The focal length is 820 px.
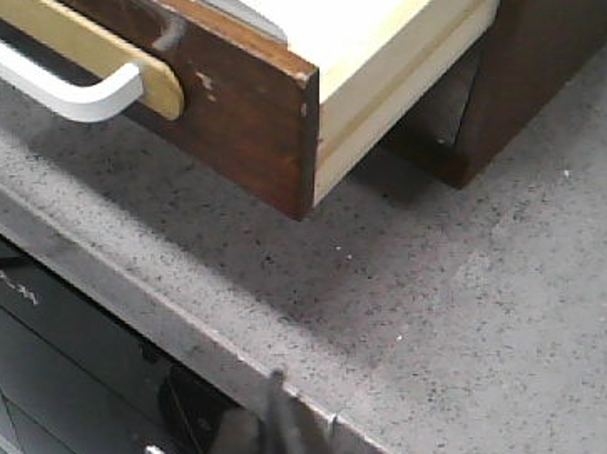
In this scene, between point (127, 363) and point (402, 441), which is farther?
point (127, 363)

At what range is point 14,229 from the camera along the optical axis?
19.47 inches

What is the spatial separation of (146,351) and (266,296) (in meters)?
0.12

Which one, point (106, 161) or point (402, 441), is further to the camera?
point (106, 161)

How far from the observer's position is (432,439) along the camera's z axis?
15.26 inches

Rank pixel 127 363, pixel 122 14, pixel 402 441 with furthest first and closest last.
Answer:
pixel 127 363 > pixel 402 441 > pixel 122 14

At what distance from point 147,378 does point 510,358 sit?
24.9 cm

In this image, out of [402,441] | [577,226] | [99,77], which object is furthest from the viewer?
[577,226]

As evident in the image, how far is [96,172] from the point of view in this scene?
18.89 inches

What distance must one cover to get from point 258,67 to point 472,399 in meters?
0.21

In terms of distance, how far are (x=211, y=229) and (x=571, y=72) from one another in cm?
27.1

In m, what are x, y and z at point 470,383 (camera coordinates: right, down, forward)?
(0.082, 0.077, 0.410)

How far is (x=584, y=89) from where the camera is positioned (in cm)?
56.6

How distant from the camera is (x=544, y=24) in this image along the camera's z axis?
446 mm

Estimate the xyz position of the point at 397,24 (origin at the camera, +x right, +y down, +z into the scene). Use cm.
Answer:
(3.6, -7.7, 32.0)

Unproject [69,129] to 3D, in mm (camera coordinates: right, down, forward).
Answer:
(-144, -60, 501)

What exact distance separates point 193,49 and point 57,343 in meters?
0.40

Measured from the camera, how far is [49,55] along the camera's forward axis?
0.36 m

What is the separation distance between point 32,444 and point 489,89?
2.382 feet

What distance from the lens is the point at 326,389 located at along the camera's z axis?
400 millimetres

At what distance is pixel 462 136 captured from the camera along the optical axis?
47.0 cm

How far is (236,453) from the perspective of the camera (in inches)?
3.77

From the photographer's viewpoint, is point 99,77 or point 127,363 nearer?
point 99,77
